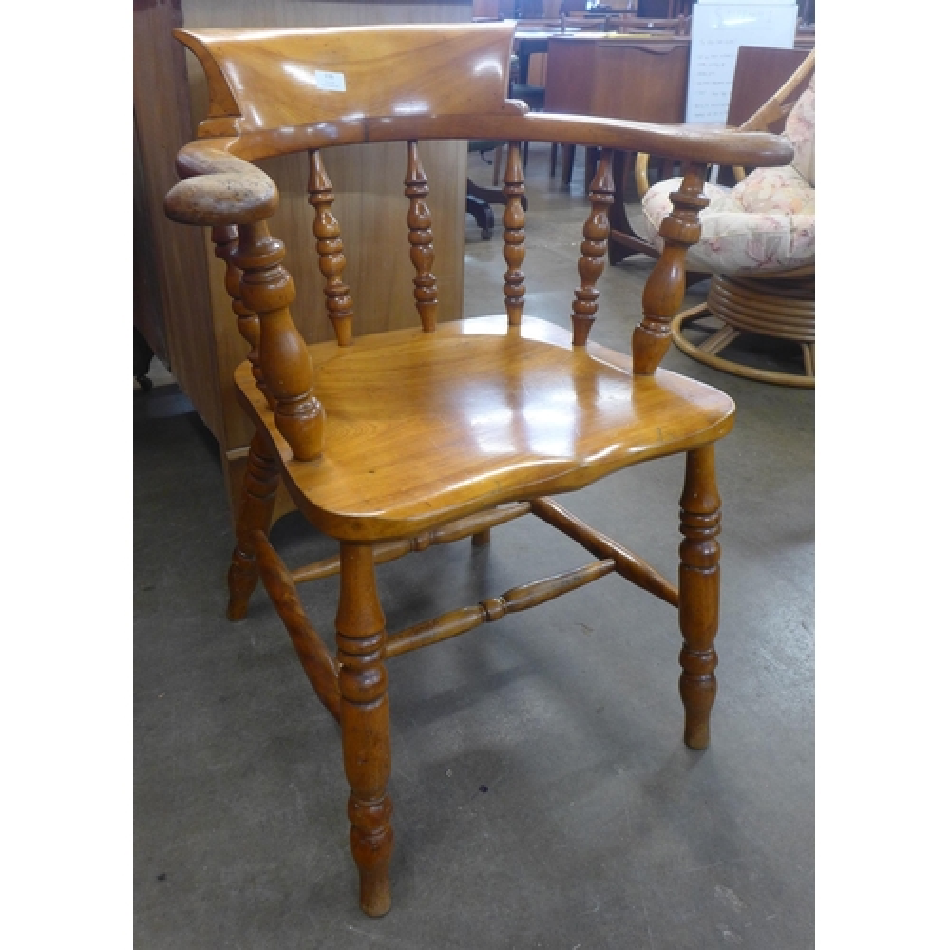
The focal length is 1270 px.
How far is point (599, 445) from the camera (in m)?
1.24
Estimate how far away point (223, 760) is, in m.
1.46
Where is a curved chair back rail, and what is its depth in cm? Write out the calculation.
Pixel: (371, 109)
Edges: (211, 109), (787, 149)
Size in the image = sqrt((787 - 211)^2 + (149 - 109)^2) = 577 px
Physical size ≈ 63.7 cm
Depth = focal length * physical size / size in the image = 1270 * 63.7 / 577 = 140.2 cm
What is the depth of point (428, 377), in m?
1.39
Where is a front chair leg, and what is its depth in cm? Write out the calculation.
Pixel: (363, 722)
Edges: (356, 544), (375, 916)
Size in the image = sqrt((375 - 356)^2 + (916 - 544)^2) = 372 px
Physical size ≈ 35.8 cm
Depth = focal length * physical size / size in the image = 1270 * 35.8 / 372 = 122.2 cm
